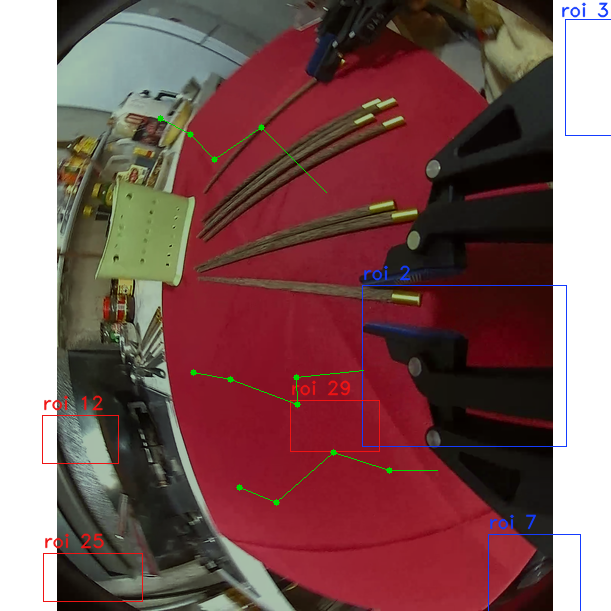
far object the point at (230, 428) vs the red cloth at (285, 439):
The point at (230, 428)
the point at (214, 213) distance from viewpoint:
10 inches
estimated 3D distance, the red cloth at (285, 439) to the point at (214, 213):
10 inches
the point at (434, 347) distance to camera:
3 inches
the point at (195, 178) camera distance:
12 inches
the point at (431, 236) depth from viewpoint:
3 inches
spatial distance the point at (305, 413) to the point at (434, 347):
5 inches
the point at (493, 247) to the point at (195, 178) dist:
16 inches
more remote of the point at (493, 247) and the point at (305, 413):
The point at (305, 413)
